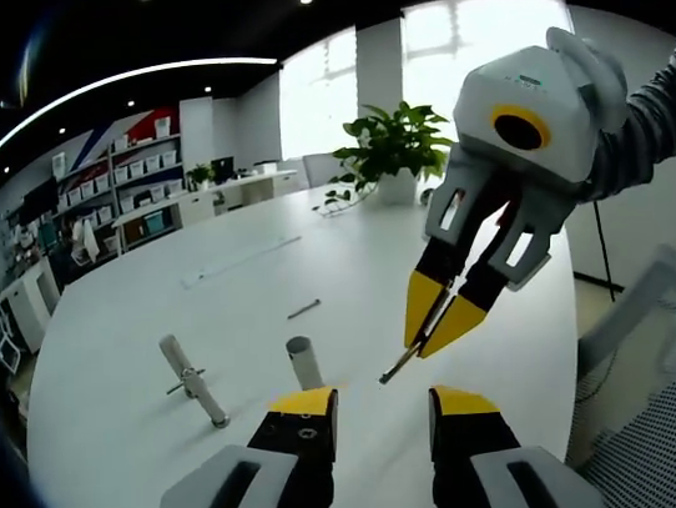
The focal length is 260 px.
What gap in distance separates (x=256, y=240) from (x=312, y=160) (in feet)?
3.864

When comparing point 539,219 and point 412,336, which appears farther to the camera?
point 412,336

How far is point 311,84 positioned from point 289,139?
989mm

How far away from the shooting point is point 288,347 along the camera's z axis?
182mm

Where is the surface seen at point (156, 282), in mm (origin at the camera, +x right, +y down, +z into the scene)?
(-404, 52, 480)

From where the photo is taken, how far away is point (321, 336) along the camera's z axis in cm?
28.7

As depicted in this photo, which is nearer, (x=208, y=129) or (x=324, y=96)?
(x=324, y=96)

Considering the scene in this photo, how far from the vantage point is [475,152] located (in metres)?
0.130

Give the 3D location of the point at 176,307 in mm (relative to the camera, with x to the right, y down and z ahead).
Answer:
(-273, 81, 375)

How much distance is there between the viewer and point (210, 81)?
4.067 meters

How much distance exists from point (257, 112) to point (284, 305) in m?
5.199

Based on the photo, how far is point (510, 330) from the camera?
0.808ft

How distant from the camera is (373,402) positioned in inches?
7.68

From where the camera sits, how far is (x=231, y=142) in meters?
4.879

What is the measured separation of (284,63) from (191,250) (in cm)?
449.7

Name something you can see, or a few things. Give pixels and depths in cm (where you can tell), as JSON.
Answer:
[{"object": "loose cotter pin", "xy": [301, 310], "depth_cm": 33.9}, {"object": "mesh chair", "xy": [672, 395]}, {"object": "thin cotter pin", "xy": [398, 368]}]

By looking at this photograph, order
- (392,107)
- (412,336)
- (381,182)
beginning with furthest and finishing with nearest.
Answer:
(392,107) → (381,182) → (412,336)

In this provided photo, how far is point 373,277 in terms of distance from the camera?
0.405m
